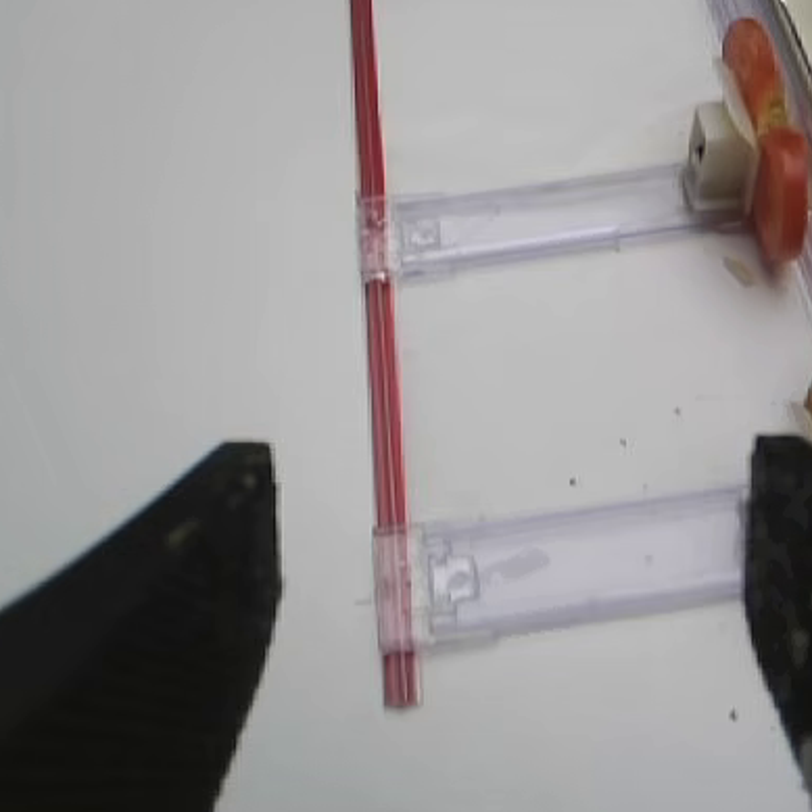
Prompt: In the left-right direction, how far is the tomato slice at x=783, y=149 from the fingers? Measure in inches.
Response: 3.8 right

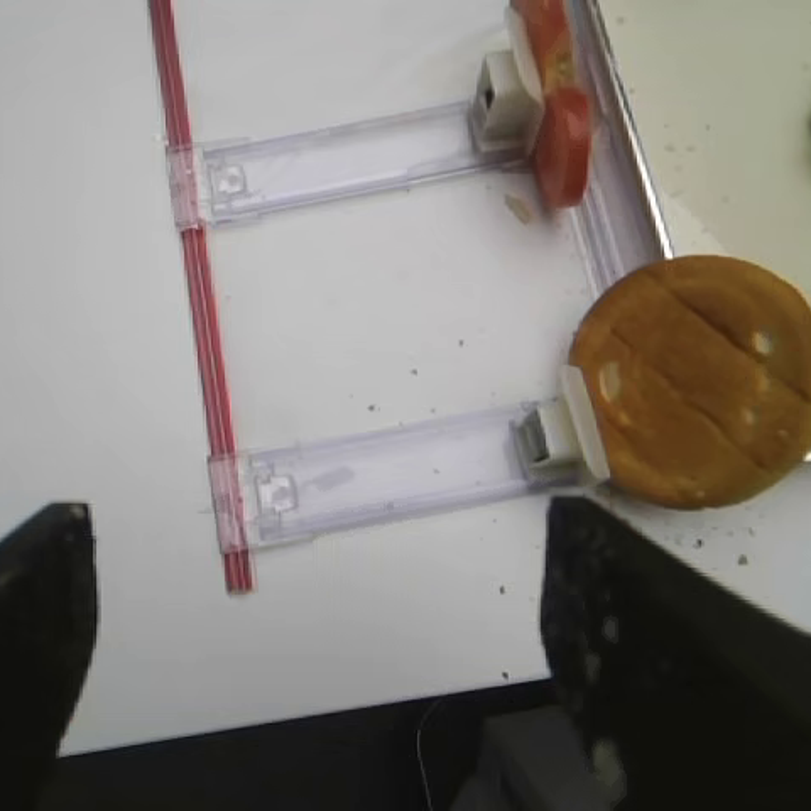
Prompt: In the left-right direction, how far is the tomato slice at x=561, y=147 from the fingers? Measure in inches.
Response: 3.6 right

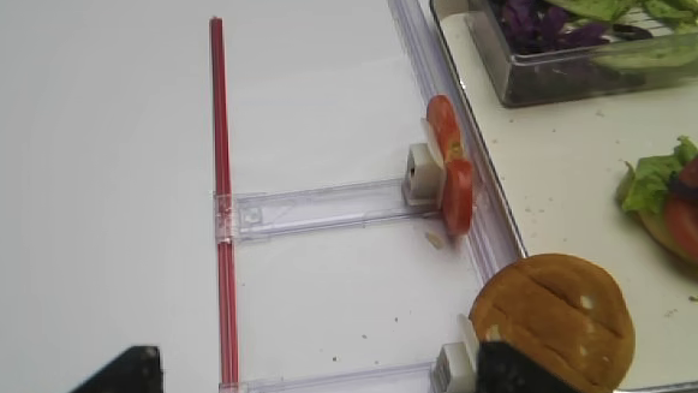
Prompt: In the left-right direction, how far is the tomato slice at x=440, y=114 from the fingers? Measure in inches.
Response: 3.2 right

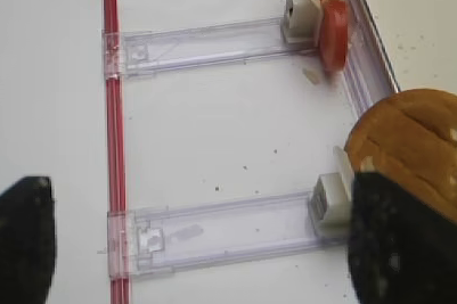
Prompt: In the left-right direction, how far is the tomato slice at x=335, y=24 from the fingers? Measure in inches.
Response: 3.4 right

